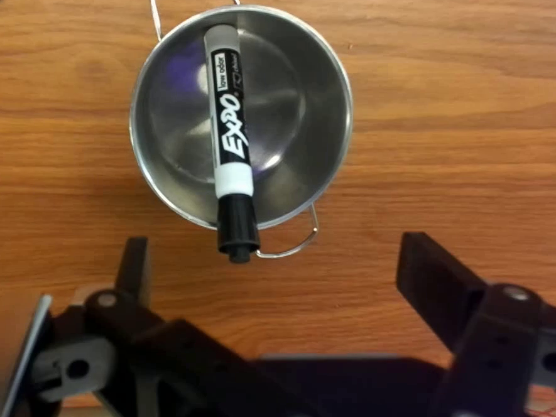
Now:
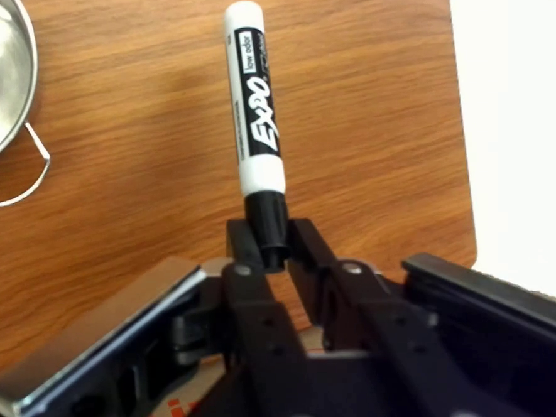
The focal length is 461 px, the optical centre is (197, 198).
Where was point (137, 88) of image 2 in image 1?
[375, 154]
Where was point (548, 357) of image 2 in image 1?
on the gripper
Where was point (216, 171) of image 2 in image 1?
hidden
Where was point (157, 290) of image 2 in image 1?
moved
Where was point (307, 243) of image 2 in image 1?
on the gripper
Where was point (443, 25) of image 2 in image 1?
out of view
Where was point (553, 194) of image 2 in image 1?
out of view
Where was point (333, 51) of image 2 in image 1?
out of view
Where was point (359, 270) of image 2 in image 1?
on the gripper
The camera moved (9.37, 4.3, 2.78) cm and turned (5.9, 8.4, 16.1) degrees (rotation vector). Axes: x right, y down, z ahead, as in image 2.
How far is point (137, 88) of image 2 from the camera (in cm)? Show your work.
Same point in image 1: (375, 154)
Lens distortion: small
With the camera's turn undone = (375, 154) rotated by (-5.9, -8.4, -16.1) degrees = (289, 166)
Parallax in x = 289 - 137 = 152 px
Pixels from centre = 289 - 197 = 92 px
Depth = (focal length · move right - pixels from centre · move ahead) / parallax = (461 · 9.37 - 92 · 2.78) / 152 = (4319.57 - 255.76) / 152 = 4063.81 / 152 = 26.7 cm
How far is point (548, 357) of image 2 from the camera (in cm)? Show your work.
Same point in image 1: it moves with the camera, so can't triangulate
Depth ≈ 9.6 cm
